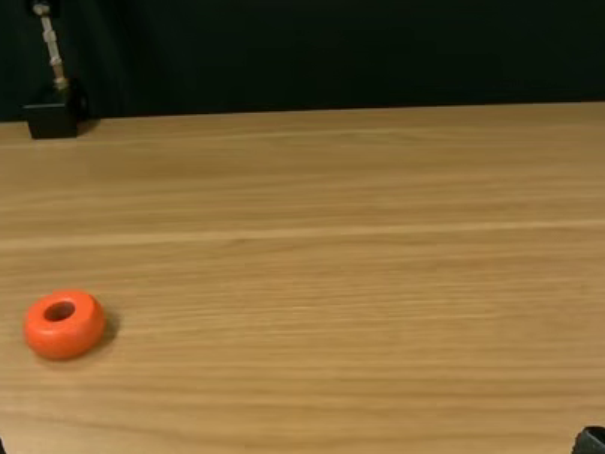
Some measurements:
**Question:** Answer this for the image: the point at (143, 44) closer to the camera than the point at (575, 121)? True or false?
**Answer:** false

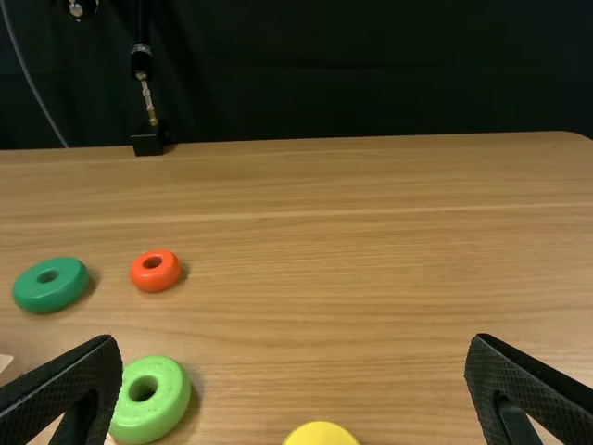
**Question:** Answer this for the image: the rod at (146, 98) closer to the camera than the point at (190, 256)? True or false?
**Answer:** false

